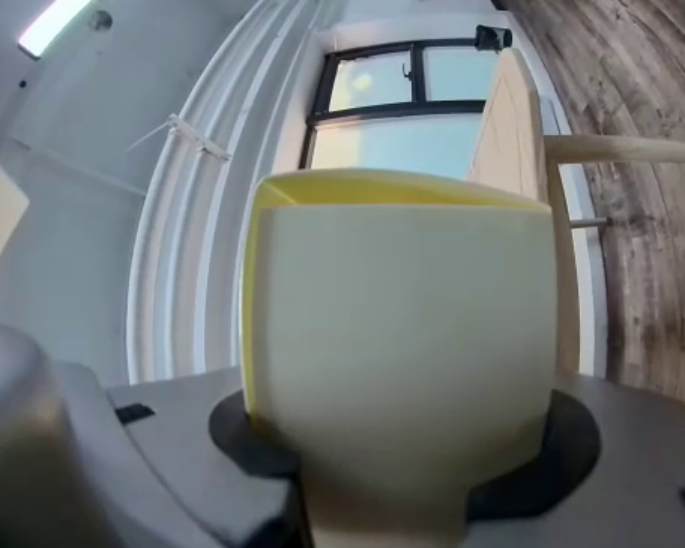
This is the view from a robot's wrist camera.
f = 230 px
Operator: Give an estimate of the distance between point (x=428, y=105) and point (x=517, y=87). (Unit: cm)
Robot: I'd say 149.9 cm.
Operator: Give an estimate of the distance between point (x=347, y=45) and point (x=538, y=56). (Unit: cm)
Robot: I'd say 167.1 cm.
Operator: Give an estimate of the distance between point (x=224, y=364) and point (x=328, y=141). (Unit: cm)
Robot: I'd say 168.6 cm.
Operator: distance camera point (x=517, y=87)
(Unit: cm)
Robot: It's 16.6 cm away.
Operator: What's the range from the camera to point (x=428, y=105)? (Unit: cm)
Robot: Roughly 125.3 cm from the viewpoint.
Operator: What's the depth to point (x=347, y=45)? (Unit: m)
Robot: It's 1.507 m away.
